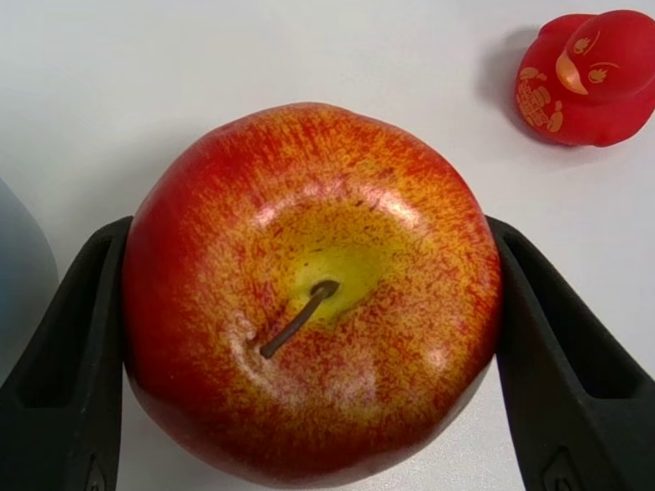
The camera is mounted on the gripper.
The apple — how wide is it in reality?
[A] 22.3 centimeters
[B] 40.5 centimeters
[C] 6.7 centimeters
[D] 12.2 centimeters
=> [C] 6.7 centimeters
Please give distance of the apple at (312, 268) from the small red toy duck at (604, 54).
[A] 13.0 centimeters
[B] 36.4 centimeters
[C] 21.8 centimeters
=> [A] 13.0 centimeters
